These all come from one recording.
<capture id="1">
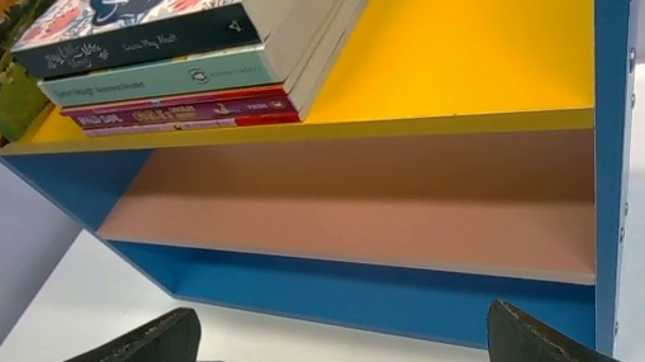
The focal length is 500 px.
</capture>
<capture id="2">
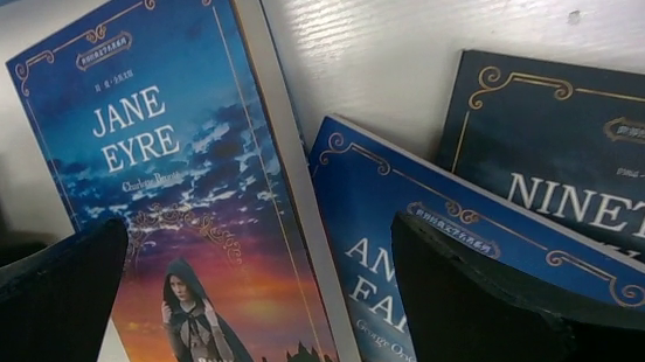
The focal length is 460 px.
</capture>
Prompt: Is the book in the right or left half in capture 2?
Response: right

